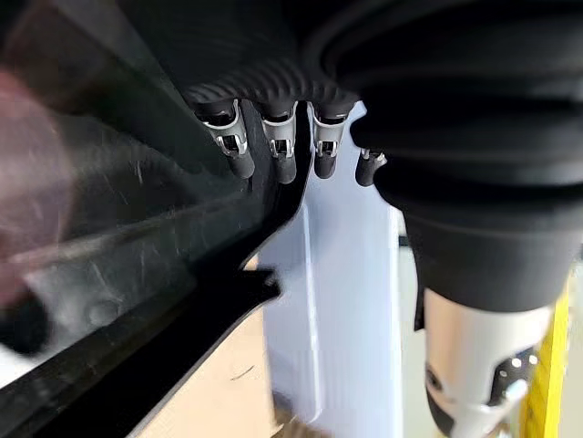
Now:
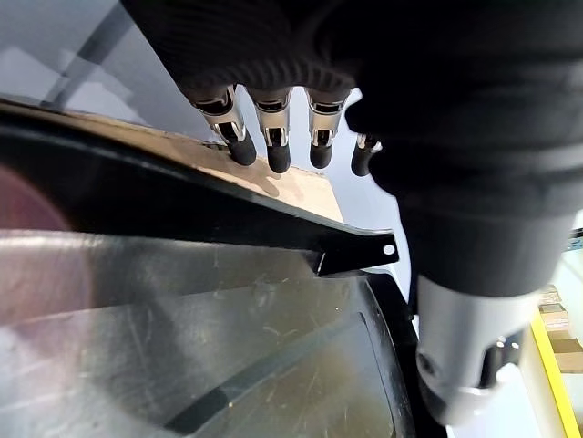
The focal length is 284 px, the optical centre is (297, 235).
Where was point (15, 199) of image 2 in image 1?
out of view
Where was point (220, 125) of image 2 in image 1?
on the gripper
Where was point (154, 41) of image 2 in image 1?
on the gripper
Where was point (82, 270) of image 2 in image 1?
out of view
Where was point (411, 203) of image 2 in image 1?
on the gripper
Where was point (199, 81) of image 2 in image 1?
on the gripper
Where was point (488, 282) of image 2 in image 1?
on the gripper
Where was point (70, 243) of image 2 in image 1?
out of view
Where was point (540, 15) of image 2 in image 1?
on the gripper
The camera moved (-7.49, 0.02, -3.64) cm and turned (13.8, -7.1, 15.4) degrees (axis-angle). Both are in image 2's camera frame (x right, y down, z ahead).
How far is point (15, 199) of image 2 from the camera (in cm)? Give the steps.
Same point in image 1: out of view, so can't triangulate
Depth by eye ~ 6.3 cm
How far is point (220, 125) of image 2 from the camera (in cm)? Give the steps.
Same point in image 1: it moves with the camera, so can't triangulate
Depth by eye ~ 12.6 cm
